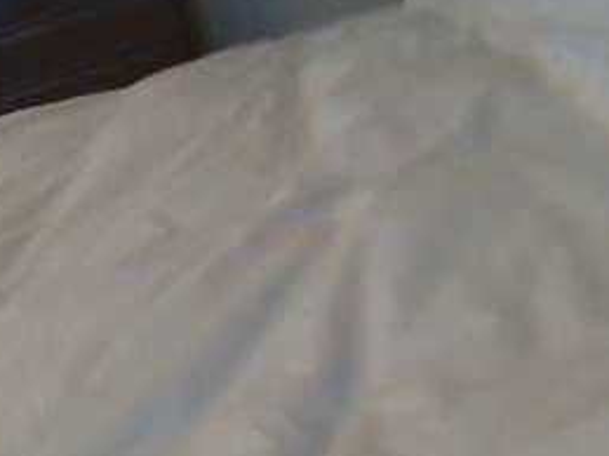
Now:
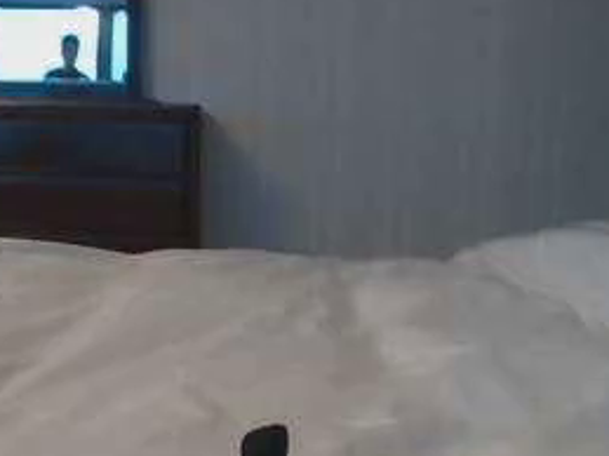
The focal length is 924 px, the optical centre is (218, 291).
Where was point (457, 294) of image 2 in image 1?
[378, 51]
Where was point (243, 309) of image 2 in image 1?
[204, 122]
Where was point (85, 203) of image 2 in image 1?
[86, 37]
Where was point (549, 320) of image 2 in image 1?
[448, 54]
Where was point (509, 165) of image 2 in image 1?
out of view
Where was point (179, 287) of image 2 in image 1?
[154, 117]
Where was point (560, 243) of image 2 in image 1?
out of view
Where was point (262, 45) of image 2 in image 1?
out of view
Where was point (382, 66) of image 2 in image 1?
out of view
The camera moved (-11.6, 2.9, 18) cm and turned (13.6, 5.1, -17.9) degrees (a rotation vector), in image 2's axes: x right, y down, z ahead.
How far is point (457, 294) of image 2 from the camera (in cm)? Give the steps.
Match in image 1: (378, 51)
Lens distortion: small
With the camera's turn undone = (378, 51) rotated by (-13.6, -5.1, 17.9) degrees = (322, 319)
Disparity in x = 322 - 457 = -135 px
Pixels from centre = 322 - 218 = 104 px
Depth = (focal length * move right - pixels from centre * move ahead) / disparity = (924 * (-11.6) - 104 * 18) / (-135) = (-10718.4 - 1872) / (-135) = -12590.4 / (-135) = 93.3 cm
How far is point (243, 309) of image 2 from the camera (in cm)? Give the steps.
Match in image 1: (204, 122)
Lens distortion: small
With the camera's turn undone = (204, 122) rotated by (-13.6, -5.1, 17.9) degrees = (141, 331)
Disparity in x = 141 - 243 = -102 px
Pixels from centre = 141 - 218 = -77 px
Depth = (focal length * move right - pixels from centre * move ahead) / disparity = (924 * (-11.6) - (-77) * 18) / (-102) = (-10718.4 - (-1386)) / (-102) = -9332.4 / (-102) = 91.5 cm
